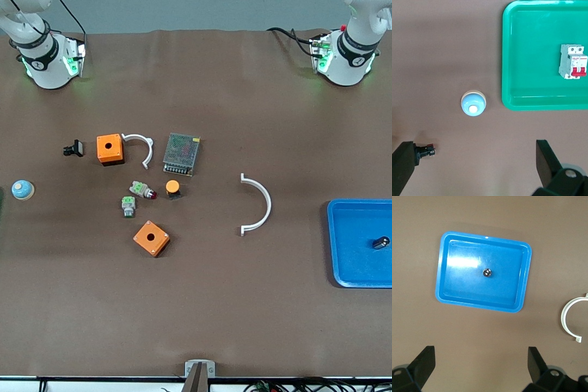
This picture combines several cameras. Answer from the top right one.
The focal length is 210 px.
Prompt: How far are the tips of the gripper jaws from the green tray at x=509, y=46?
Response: Roughly 12.9 inches.

